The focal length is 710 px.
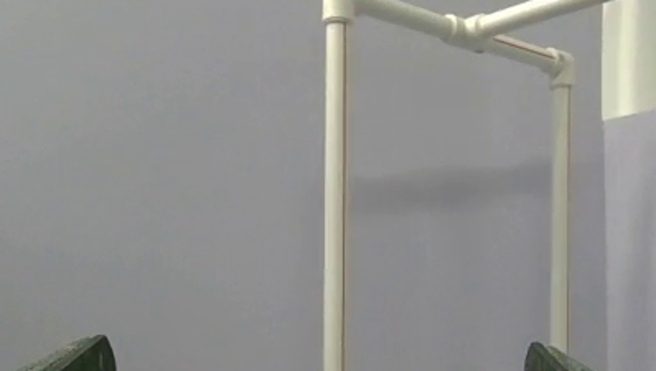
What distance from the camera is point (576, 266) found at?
1121 mm

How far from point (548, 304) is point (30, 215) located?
75.2 centimetres

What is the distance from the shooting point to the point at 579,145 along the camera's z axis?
1152 mm

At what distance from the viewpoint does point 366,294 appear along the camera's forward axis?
952mm

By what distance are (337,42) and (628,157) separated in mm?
595

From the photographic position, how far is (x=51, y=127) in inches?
32.02

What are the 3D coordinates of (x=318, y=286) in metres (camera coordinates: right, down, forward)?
(-0.011, 0.133, 0.926)

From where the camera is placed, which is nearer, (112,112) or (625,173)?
(112,112)

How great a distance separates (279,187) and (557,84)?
40.1 centimetres

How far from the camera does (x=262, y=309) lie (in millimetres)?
889

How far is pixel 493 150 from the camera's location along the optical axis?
1075 mm

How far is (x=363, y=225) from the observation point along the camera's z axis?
96.1cm

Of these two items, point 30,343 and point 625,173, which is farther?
point 625,173

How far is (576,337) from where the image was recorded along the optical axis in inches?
43.06

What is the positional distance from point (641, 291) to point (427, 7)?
1.770ft

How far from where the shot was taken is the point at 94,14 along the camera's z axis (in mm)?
853

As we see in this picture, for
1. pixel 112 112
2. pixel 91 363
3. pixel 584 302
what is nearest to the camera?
pixel 91 363

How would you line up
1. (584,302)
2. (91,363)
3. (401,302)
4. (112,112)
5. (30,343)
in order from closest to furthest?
(91,363) → (30,343) → (112,112) → (401,302) → (584,302)

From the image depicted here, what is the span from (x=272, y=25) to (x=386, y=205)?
0.913ft

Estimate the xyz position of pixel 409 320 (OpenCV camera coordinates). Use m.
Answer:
(0.114, 0.189, 0.975)

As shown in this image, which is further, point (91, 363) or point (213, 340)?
point (213, 340)

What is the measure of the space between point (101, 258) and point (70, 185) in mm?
88

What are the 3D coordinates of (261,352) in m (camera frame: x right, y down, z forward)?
(-0.083, 0.210, 0.879)
